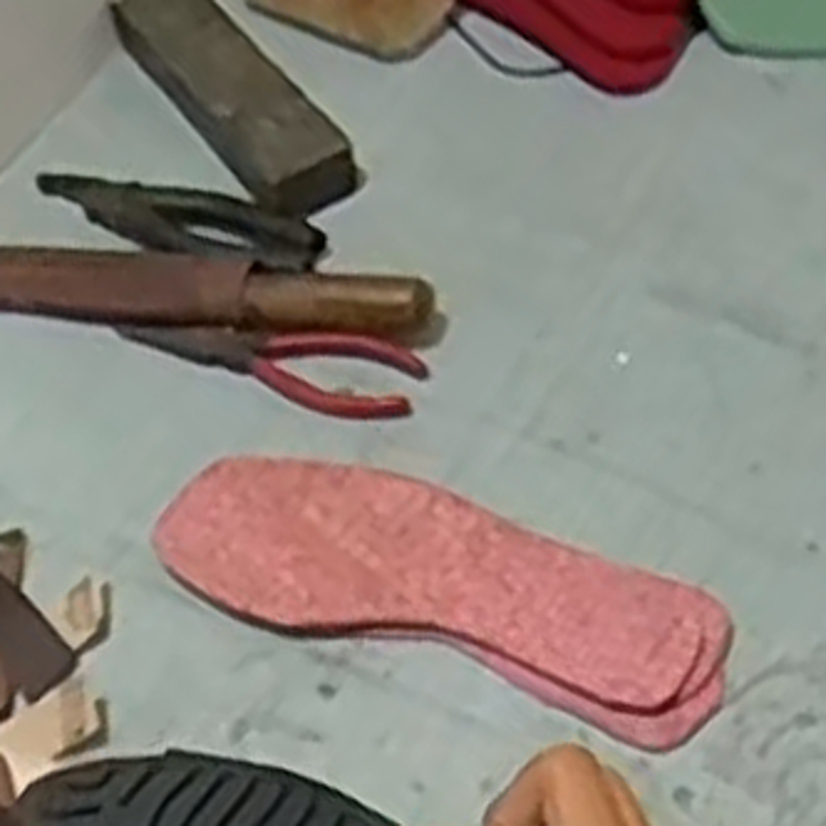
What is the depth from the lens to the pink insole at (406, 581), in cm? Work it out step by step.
Opposite edges: (168, 501), (726, 683)
Actual size parallel to the image plane ≈ 25.8 cm
Size in the image = √((726 - 168)² + (683 - 501)²) = 587 px
Focal length ≈ 1760 px
Depth = focal length × actual size / size in the image = 1760 × 25.8 / 587 = 77.4 cm
